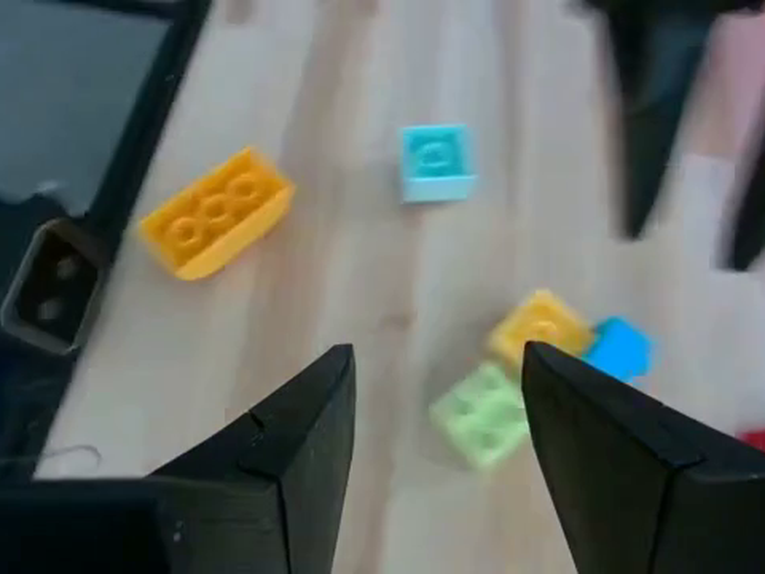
Determine the physical width of the orange brick.
(1) 0.066 m
(2) 0.036 m
(3) 0.020 m
(4) 0.011 m
Answer:
(2) 0.036 m
Please tell me how long the orange brick is.
(1) 0.065 m
(2) 0.040 m
Answer:
(1) 0.065 m
From where this photo was taken, how far away is the orange brick?
(1) 0.232 m
(2) 0.356 m
Answer:
(1) 0.232 m
